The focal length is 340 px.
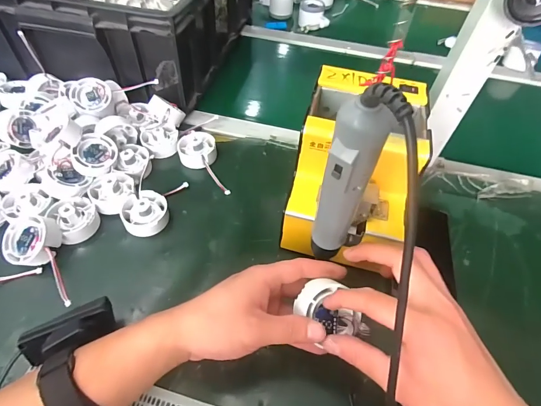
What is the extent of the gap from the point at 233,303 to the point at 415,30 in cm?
101.3

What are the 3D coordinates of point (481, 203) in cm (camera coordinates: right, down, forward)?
(29.2, -0.1, 47.0)

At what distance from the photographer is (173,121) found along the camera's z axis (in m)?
0.498

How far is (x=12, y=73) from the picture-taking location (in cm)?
54.9

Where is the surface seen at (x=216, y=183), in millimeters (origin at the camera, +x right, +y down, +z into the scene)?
(-75, -28, 465)

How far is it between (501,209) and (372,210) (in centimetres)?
25.4

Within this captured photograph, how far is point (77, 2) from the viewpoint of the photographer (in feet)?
1.397

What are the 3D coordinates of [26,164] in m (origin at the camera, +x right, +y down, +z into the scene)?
(-0.308, -0.049, 0.420)

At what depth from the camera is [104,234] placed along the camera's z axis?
0.414 meters

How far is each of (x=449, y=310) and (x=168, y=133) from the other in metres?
0.419

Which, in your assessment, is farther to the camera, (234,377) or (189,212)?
(189,212)

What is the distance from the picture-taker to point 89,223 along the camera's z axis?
0.403 meters

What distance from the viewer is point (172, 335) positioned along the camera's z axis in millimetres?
266

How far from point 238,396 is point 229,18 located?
671mm

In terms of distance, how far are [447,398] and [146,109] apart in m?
0.503

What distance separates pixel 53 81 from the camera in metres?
0.522

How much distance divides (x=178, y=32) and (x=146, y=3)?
274mm

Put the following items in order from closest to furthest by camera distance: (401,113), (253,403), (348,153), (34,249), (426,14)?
(401,113) → (348,153) → (253,403) → (34,249) → (426,14)

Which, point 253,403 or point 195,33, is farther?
point 195,33

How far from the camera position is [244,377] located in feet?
1.071

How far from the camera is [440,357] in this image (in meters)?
0.239

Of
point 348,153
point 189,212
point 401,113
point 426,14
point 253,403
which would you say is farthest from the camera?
point 426,14

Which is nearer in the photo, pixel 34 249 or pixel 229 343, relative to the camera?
pixel 229 343
